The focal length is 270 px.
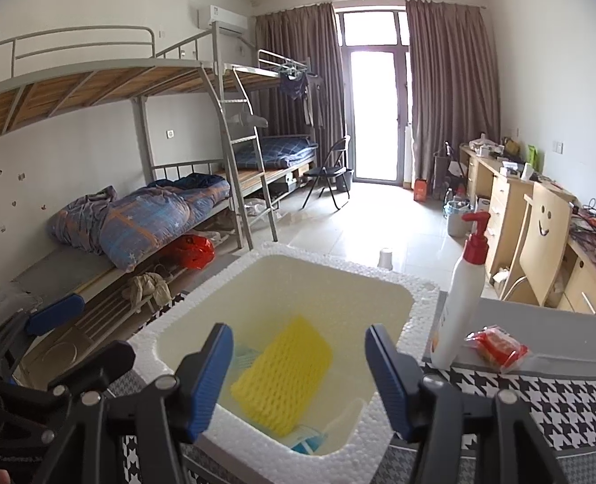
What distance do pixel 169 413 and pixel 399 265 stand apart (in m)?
1.987

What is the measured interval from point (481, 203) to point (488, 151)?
1.675 feet

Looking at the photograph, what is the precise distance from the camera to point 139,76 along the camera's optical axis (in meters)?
1.282

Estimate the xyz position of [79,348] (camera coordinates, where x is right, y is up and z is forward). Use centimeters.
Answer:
(-125.6, -58.3, 110.2)

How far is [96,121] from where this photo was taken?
1.642 meters

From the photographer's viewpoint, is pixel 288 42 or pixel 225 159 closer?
pixel 225 159

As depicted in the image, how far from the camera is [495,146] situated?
210.7 cm

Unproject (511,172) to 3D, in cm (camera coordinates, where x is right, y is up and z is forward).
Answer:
(132.9, 46.2, 128.5)

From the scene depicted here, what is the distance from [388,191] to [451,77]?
71.49 inches

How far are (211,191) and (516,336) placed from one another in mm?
1807

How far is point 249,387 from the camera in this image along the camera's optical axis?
193 mm

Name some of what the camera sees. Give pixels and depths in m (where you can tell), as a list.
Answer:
- yellow foam net (282, 381)
- counter (565, 396)
- red soft packet (496, 347): 0.272 m
- white foam box (414, 307): 0.172 m
- white pump bottle (460, 307): 0.245 m

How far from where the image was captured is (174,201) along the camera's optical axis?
136.9cm

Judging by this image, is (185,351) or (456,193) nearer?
(185,351)

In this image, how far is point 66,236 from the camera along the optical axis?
141.2 centimetres

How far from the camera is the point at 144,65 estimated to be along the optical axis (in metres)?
1.082

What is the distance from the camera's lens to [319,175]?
294.3cm

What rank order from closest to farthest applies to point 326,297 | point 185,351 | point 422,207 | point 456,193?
1. point 185,351
2. point 326,297
3. point 456,193
4. point 422,207
